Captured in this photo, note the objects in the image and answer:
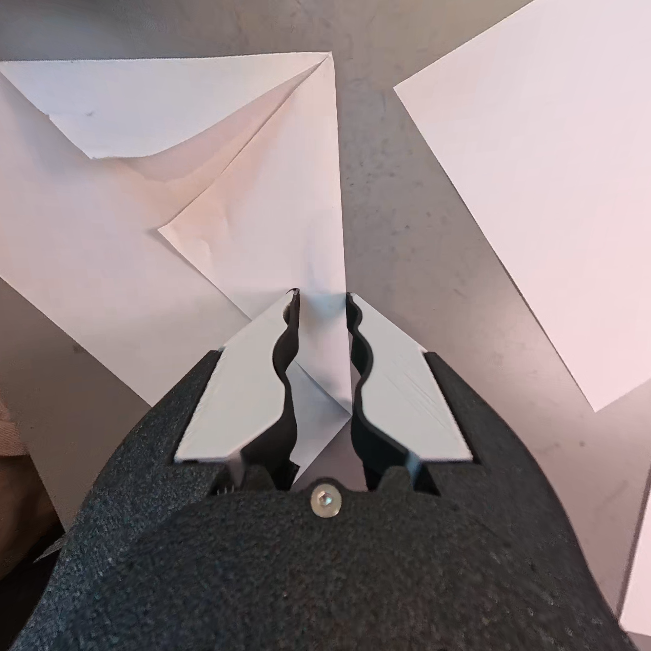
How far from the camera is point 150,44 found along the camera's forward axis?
0.508 ft

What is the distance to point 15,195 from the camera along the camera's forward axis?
15.4 cm

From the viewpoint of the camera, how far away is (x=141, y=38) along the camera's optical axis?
0.155 m

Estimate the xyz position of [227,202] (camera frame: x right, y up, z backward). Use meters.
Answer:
(-0.056, 0.070, -0.155)

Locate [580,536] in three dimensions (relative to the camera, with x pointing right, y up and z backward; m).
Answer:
(0.144, -0.119, -0.154)

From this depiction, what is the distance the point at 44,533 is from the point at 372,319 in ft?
0.987

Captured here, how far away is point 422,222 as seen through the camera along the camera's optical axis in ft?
0.510

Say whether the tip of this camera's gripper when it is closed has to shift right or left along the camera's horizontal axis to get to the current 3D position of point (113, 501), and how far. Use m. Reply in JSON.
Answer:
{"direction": "left", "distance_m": 0.043}

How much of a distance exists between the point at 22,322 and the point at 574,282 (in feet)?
1.026

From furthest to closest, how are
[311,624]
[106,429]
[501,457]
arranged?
[106,429] → [501,457] → [311,624]

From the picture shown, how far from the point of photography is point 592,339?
0.509ft

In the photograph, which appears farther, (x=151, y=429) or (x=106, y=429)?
(x=106, y=429)

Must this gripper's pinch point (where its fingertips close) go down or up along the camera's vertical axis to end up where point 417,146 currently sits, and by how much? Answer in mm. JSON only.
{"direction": "up", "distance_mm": 87}

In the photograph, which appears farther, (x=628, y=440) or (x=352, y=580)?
(x=628, y=440)

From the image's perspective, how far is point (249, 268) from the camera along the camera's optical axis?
0.155 meters

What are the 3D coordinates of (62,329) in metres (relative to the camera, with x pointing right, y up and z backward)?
(-0.148, -0.002, -0.154)

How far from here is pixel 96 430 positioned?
0.503 feet

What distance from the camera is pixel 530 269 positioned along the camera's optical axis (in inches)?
6.12

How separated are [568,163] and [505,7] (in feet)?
0.315

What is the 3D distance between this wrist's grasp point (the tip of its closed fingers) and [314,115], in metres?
0.105

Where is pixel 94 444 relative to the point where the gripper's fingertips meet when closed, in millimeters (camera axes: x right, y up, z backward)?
(-129, -81, -1)

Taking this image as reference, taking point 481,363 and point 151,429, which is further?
point 481,363

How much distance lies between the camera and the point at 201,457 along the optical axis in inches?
2.48

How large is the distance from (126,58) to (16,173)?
0.090m

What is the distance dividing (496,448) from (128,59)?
252 millimetres

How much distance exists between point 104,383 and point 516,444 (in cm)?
19.2

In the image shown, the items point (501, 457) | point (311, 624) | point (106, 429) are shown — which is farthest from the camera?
point (106, 429)
